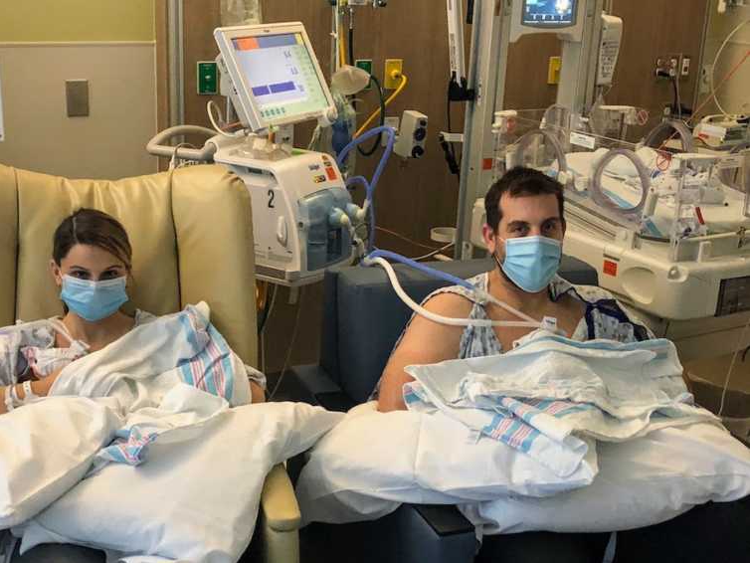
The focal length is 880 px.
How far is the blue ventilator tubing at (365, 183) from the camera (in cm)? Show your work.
Edges: (388, 125), (365, 248)
Actual span ≈ 38.2 cm
Span in pixels = √((388 − 365)² + (248 − 125)²) = 125 px
Distance from the camera = focal length × actual span / span in pixels = 880 × 38.2 / 125 = 268.9 cm
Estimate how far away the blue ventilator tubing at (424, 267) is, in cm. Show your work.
Edges: (366, 255), (472, 286)
Actual span ≈ 26.1 cm
Span in pixels = √((472 − 366)² + (286 − 255)²) = 110 px
Distance from the camera = focal length × actual span / span in pixels = 880 × 26.1 / 110 = 208.8 cm
